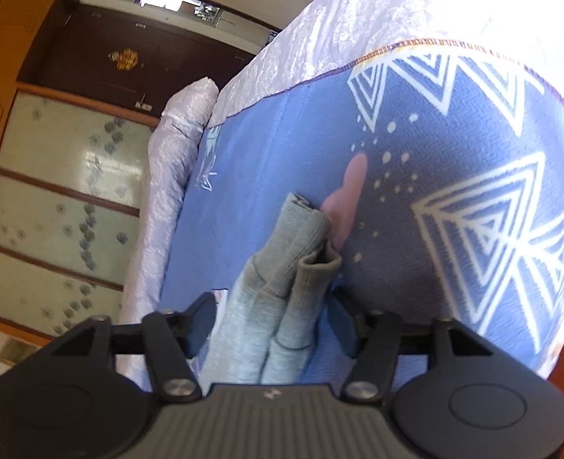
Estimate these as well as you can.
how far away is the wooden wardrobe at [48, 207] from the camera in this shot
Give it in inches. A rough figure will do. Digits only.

73

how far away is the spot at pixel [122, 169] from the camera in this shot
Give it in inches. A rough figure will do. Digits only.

81

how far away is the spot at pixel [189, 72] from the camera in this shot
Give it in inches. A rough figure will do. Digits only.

91

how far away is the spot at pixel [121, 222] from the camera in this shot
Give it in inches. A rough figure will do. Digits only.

83

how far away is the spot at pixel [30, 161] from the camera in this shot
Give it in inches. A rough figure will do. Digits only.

68

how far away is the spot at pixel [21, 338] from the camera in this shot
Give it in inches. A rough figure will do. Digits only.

71

